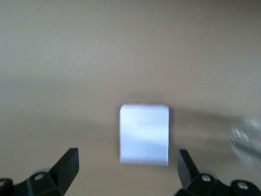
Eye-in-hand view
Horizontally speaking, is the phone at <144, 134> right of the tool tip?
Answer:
Yes
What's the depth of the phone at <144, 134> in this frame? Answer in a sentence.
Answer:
It's about 10.5 inches away.
